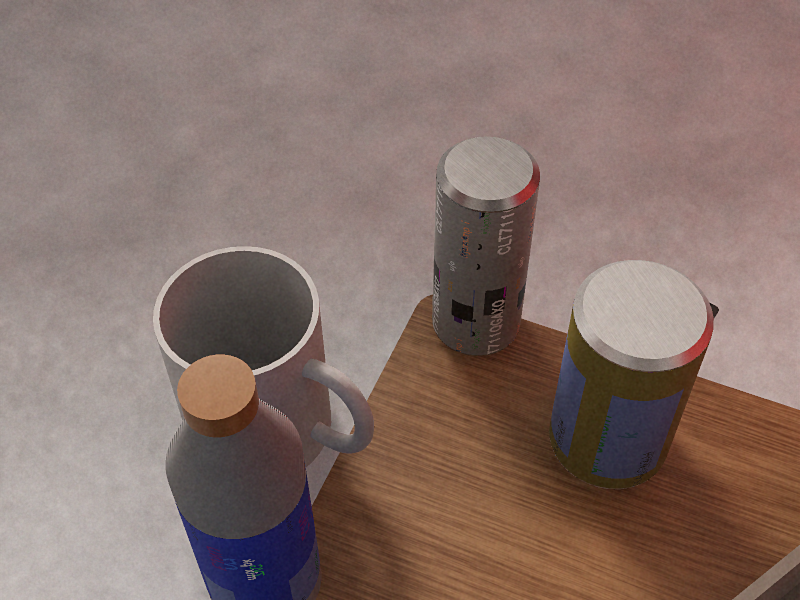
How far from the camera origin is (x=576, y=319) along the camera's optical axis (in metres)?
0.517

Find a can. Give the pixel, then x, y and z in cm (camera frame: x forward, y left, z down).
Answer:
(482, 243), at (56.3, -4.2, -2.9)

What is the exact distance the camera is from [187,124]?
771mm

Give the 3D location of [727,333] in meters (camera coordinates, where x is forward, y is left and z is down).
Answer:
(0.658, -0.197, 0.020)

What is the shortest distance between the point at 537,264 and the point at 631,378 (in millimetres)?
195

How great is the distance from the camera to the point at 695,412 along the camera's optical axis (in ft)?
2.047

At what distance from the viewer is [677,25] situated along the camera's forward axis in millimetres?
834

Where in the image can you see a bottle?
[242, 487]

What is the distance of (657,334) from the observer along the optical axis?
50.7 centimetres

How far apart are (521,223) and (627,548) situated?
179 millimetres

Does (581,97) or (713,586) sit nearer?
(713,586)

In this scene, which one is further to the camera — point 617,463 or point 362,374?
point 362,374

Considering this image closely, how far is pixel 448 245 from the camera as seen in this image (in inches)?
22.76

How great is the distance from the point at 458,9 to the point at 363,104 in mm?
129

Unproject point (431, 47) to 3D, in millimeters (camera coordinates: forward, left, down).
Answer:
(821, -24, -189)

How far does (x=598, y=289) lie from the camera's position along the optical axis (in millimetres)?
524

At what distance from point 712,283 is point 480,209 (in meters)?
0.209

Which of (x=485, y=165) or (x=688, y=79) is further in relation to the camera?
(x=688, y=79)

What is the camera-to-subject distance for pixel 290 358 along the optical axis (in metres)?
0.521
